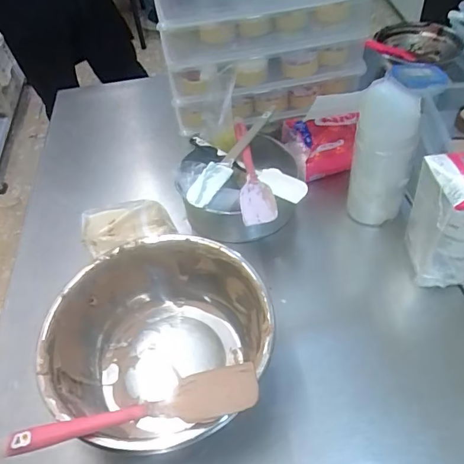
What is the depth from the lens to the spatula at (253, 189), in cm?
72.9
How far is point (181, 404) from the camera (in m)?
0.441
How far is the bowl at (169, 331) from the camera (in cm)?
56.0
